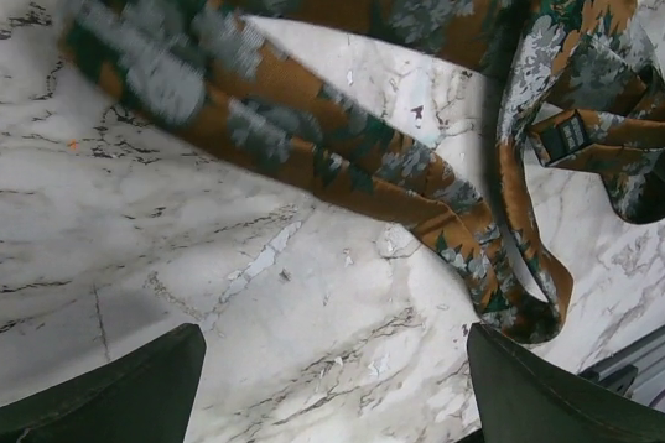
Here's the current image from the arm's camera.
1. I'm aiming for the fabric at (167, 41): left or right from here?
left
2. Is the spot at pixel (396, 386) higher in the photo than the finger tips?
no
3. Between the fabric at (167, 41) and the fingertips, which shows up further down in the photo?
the fingertips
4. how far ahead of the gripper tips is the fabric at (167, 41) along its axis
2 in
